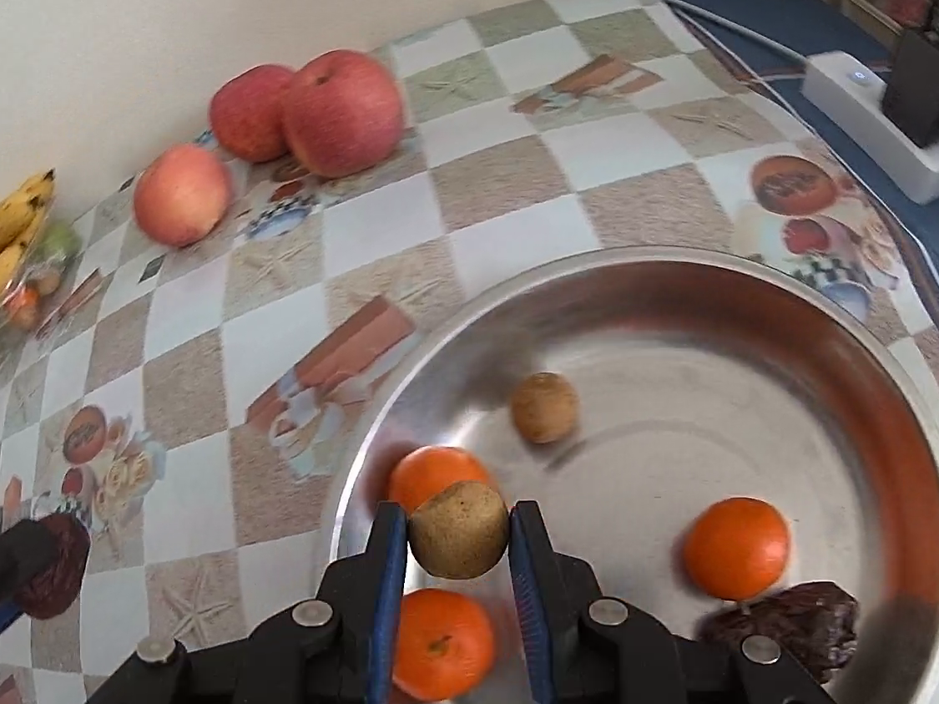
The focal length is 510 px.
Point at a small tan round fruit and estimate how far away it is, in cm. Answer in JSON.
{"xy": [461, 529], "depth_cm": 11.3}
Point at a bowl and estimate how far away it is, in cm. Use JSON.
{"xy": [715, 374], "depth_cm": 18.3}
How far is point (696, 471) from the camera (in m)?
0.174
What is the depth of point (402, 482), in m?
0.173
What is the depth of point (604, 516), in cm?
17.7
